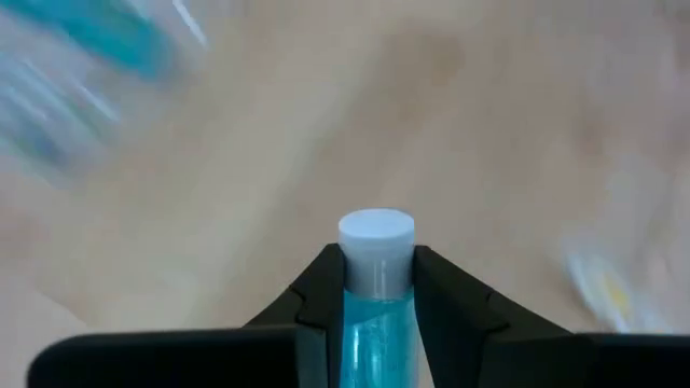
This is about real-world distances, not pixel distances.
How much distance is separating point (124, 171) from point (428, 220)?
171mm

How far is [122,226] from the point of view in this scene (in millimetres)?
189

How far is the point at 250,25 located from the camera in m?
0.212

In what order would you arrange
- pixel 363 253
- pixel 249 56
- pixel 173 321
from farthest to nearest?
pixel 249 56
pixel 173 321
pixel 363 253

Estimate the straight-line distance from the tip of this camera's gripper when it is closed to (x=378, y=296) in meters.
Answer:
0.016

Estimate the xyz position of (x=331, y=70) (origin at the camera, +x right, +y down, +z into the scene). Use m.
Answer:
(-0.010, -0.075, 0.206)

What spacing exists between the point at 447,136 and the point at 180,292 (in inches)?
6.63

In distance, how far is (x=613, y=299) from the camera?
18.1cm

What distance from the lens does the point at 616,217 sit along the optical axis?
7.46 inches

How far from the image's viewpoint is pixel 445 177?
0.635ft

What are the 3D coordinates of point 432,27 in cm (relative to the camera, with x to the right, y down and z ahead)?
(5.2, -10.3, 21.1)

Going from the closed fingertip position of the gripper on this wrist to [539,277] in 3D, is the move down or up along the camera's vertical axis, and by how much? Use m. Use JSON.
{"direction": "down", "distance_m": 0.023}

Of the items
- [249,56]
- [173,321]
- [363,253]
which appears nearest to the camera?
[363,253]

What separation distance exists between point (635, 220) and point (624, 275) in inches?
1.23

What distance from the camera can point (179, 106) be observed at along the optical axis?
7.94 inches

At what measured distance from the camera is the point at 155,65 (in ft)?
0.677

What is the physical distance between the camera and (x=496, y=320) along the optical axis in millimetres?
62

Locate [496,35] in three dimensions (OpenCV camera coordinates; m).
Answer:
(0.090, -0.099, 0.210)

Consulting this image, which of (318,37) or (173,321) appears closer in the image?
(173,321)

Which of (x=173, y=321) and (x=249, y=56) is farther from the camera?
(x=249, y=56)

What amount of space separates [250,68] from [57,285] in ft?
0.518

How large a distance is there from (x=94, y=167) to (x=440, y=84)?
0.203 metres

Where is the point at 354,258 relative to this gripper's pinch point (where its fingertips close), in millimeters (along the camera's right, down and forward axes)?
(-8, -3, -14)

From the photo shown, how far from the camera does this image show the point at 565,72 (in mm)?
205

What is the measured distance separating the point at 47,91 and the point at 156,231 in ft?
0.355

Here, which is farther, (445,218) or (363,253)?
(445,218)

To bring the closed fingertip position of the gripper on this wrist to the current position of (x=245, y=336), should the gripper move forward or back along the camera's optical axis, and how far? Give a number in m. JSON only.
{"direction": "back", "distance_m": 0.074}
